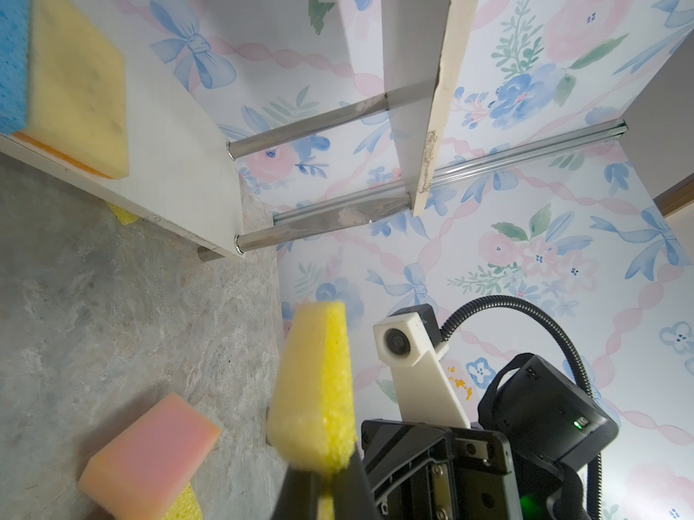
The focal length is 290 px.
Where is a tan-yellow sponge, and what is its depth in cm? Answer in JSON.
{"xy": [311, 423], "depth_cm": 7.1}
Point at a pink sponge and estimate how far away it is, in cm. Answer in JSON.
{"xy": [136, 475], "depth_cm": 24.2}
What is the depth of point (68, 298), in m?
0.261
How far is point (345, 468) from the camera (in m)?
0.070
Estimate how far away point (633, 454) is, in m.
0.579
